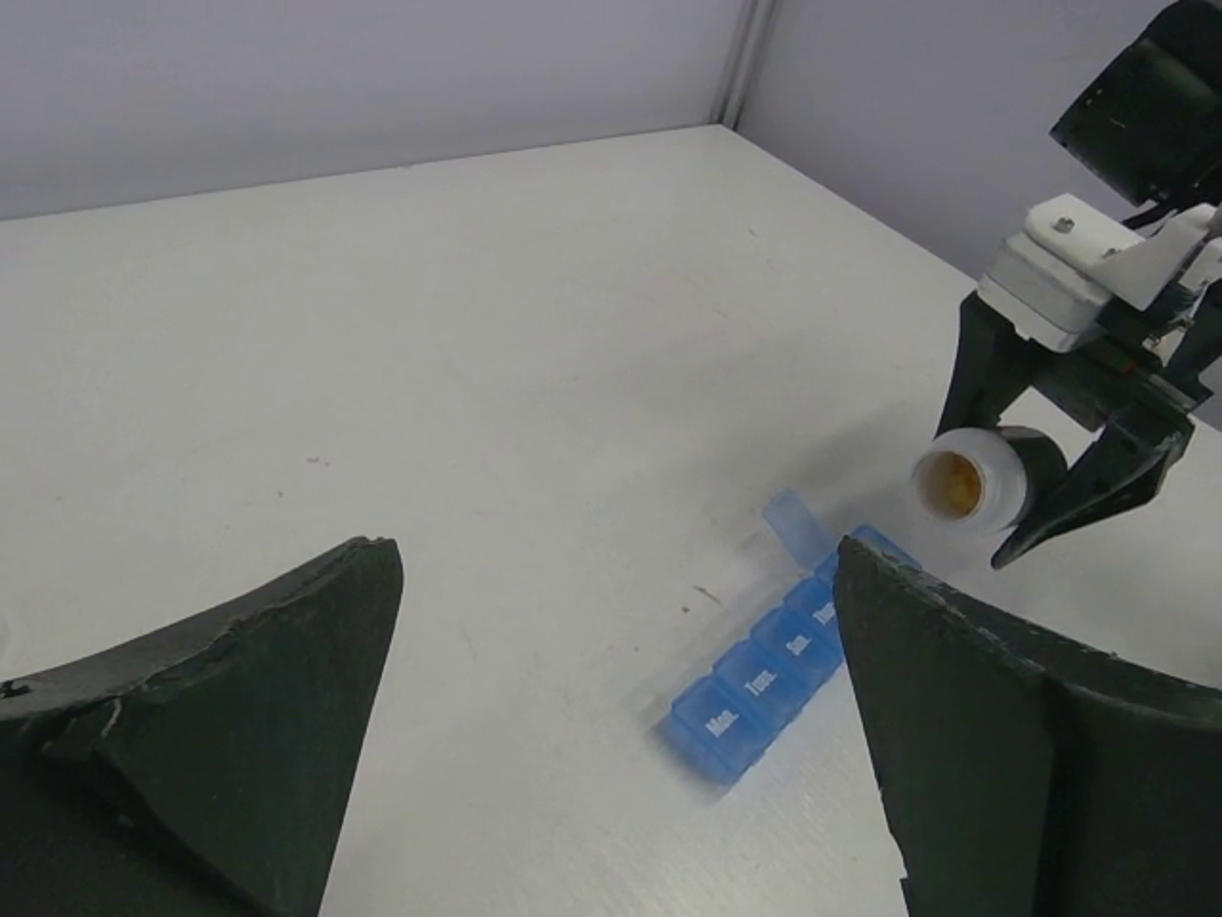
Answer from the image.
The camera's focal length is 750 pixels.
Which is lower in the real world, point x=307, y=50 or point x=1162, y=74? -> Point x=307, y=50.
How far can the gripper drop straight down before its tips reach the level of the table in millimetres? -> 184 millimeters.
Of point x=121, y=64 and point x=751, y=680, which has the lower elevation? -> Point x=751, y=680.
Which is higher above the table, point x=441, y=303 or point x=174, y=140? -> Point x=174, y=140.
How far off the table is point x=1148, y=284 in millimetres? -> 209 millimeters.
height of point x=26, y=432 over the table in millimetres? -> 0 millimeters.
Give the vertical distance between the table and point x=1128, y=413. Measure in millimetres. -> 152 millimeters.
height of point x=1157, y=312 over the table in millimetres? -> 201 millimeters.
